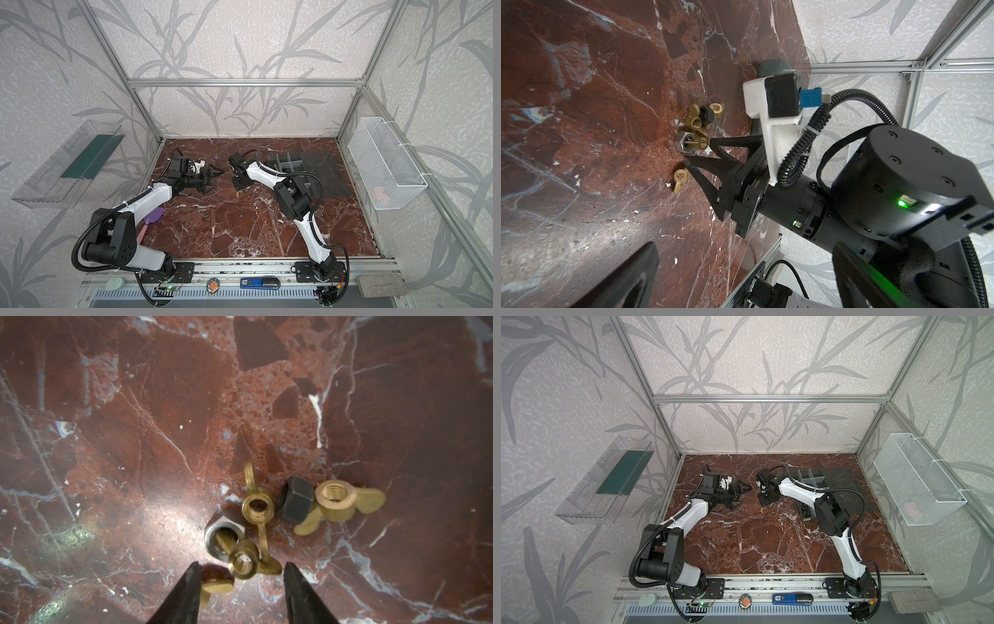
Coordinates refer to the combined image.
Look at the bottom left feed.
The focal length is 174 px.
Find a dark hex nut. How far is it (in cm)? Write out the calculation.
Location: (295, 503)
Endpoints: (286, 520), (306, 480)
Size in pixels = √((306 − 286)² + (520 − 480)²) = 45 px
Actual size ≈ 2.1 cm
Depth = focal length × actual size / size in pixels = 174 × 2.1 / 45 = 8.1 cm
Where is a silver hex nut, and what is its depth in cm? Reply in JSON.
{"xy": [210, 540], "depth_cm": 9.7}
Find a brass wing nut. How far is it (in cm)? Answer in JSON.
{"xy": [243, 564], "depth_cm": 8.7}
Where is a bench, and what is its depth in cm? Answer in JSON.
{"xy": [133, 423], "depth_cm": 10.4}
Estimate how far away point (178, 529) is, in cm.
11.2
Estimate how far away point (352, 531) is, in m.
0.101
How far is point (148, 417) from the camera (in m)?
0.103
